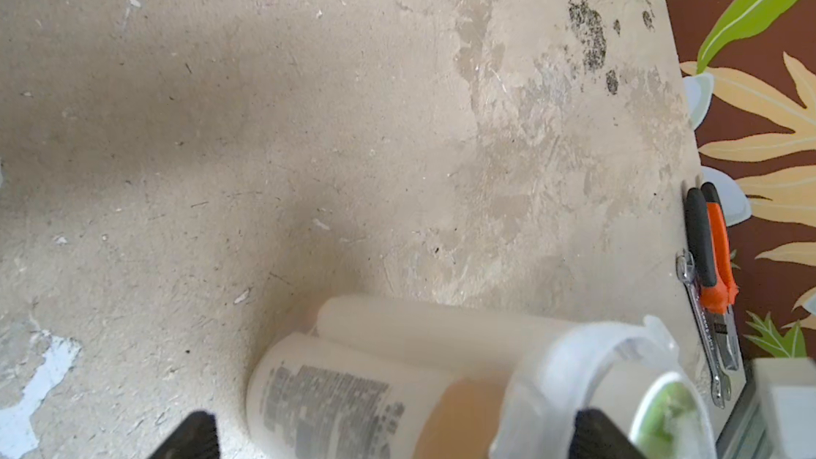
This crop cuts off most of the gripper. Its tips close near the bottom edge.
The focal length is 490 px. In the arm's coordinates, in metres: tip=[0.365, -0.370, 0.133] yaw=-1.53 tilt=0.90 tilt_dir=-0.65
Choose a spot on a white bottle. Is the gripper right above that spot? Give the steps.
White bottle: pixel (347, 435)
Spot straight below the gripper: (205, 352)
Gap right in the picture ≈ 0.018 m
Gap up in the picture ≈ -0.014 m
Picture right, in the arm's axes = (cos(yaw), sin(yaw)) = (cos(-1.53), sin(-1.53)) = (0.041, -0.999)
Picture up, in the arm's axes = (-sin(yaw), cos(yaw)) = (0.999, 0.041)
Move = gap right × picture right + gap up × picture up = 0.018 × (0.041, -0.999) + (-0.014) × (0.999, 0.041) = (-0.013, -0.019) m
New position = tip + move = (0.365, -0.370) + (-0.013, -0.019) = (0.352, -0.389) m
Length of the move = √((-0.013)² + (-0.019)²) = 0.023 m
Lined up (within 0.02 m)? 0.023 ≥ 0.02, so no
